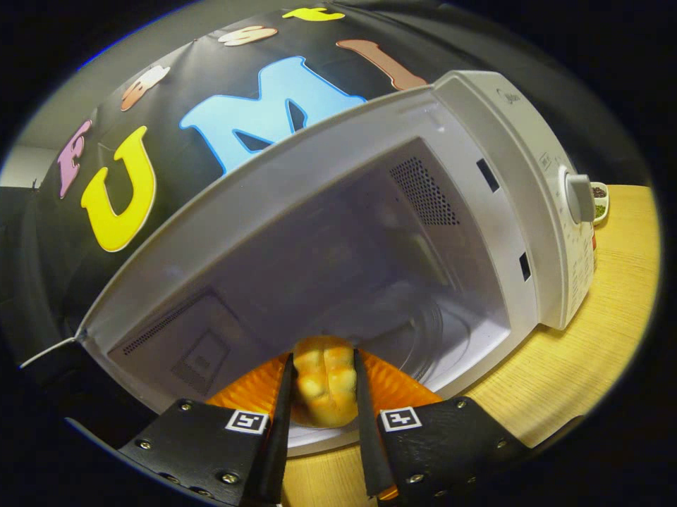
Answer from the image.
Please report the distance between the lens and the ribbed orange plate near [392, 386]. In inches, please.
3.5 in

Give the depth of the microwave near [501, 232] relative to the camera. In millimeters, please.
121 mm

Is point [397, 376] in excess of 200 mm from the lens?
no

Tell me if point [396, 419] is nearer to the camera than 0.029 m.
no

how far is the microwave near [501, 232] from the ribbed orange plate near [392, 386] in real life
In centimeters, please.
12.1 cm

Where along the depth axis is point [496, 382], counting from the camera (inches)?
4.9 in

